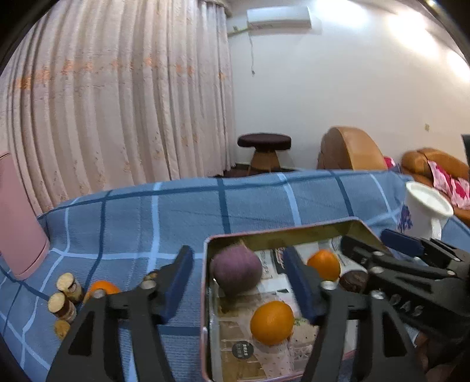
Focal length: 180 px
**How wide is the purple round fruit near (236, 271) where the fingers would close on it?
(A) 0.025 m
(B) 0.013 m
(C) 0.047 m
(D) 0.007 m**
(C) 0.047 m

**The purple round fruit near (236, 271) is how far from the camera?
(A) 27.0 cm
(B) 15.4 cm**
(B) 15.4 cm

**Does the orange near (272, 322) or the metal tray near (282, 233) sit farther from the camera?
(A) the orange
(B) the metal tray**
(B) the metal tray

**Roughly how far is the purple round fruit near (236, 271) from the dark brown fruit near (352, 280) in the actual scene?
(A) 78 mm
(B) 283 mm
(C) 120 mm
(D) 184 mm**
(C) 120 mm

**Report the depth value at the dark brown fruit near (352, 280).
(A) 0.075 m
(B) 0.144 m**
(B) 0.144 m

